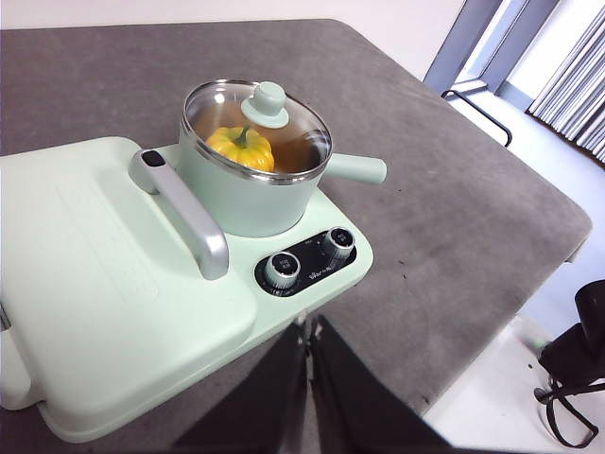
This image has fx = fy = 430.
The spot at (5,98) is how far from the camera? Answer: 21.7 inches
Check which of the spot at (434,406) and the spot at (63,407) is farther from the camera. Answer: The spot at (434,406)
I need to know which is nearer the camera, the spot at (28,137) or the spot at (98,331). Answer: The spot at (98,331)
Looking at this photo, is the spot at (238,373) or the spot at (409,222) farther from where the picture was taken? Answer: The spot at (409,222)
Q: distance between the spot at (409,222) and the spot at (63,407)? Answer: 19.8 inches
